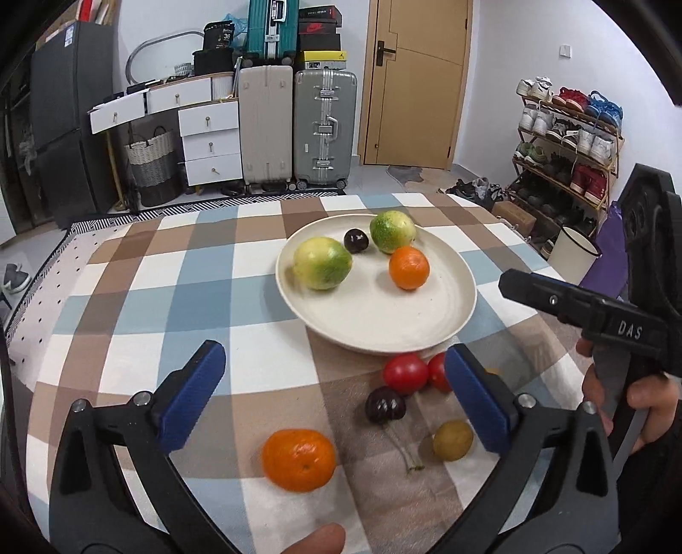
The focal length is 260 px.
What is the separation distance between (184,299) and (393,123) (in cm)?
231.4

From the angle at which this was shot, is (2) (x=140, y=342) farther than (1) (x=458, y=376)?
Yes

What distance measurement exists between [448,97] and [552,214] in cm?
147.2

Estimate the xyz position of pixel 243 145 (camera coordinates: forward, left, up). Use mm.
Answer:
(1439, 563, 762)

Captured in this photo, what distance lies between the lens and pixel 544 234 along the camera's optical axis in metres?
1.337

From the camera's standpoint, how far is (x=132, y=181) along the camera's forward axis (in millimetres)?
1402

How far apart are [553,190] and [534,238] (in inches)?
14.99

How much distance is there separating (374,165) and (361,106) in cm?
58.5

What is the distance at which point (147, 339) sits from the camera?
0.219 meters

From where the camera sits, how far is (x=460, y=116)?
6.786 ft

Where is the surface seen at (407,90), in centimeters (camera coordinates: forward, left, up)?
(184.0, -64.0, 154.5)

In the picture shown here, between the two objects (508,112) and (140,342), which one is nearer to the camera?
(140,342)

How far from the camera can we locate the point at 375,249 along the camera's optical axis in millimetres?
352

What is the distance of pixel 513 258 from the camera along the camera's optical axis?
37.0 cm

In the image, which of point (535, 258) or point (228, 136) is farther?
point (228, 136)

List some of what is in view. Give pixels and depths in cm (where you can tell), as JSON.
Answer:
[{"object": "dark plum", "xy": [357, 240], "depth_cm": 32.6}, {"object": "cream plate", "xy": [426, 324], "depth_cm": 26.1}, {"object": "door", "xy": [415, 81], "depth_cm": 178.7}, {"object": "shoe rack", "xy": [567, 141]}]

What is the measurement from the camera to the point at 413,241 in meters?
0.357

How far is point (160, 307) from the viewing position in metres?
0.254
